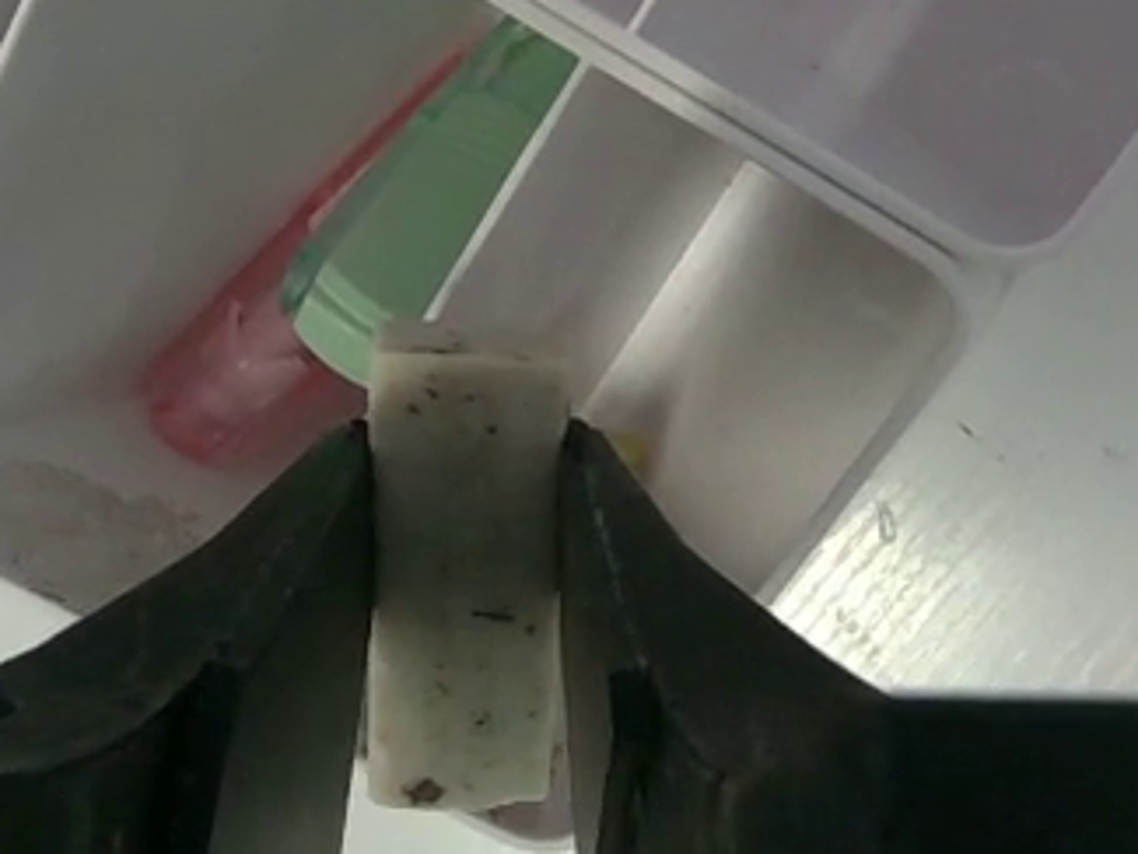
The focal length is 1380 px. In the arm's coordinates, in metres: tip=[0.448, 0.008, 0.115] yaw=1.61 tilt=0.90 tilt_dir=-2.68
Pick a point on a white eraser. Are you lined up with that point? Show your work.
White eraser: at (467, 411)
Spot straight below the gripper: (463, 463)
Gap right in the picture ≈ 0.008 m
Gap up in the picture ≈ 0.008 m
Picture right, in the arm's axes = (cos(yaw), sin(yaw)) = (cos(1.61), sin(1.61)) = (-0.039, 0.999)
Picture up, in the arm's axes = (-sin(yaw), cos(yaw)) = (-0.999, -0.039)
Move = gap right · picture right + gap up · picture up = 0.008 · (-0.039, 0.999) + 0.008 · (-0.999, -0.039) = (-0.008, 0.008) m
New position = tip + move = (0.448, 0.008) + (-0.008, 0.008) = (0.440, 0.016) m
Length of the move = √((-0.008)² + 0.008²) = 0.011 m
Lined up (within 0.02 m)? 0.011 < 0.02, so yes
